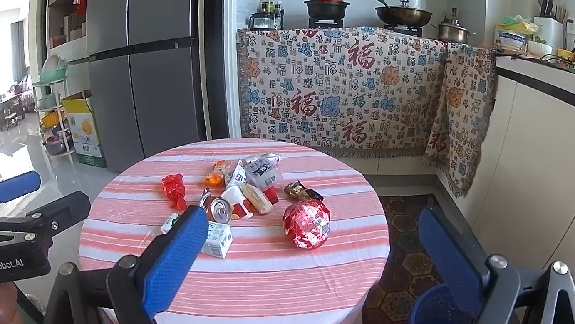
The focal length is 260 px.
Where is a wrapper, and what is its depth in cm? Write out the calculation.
Pixel: (306, 219)
Edge pixels: (283, 224), (329, 224)
Apparent size = 329 - 283 = 46 px
Real size ≈ 7.7 cm
Depth = focal length × real size / apparent size = 260 × 7.7 / 46 = 43.5 cm
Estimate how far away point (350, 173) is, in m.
0.628
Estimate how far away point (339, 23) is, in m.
1.275
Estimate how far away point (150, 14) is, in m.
0.937
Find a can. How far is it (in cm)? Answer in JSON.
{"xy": [221, 210], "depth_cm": 42.2}
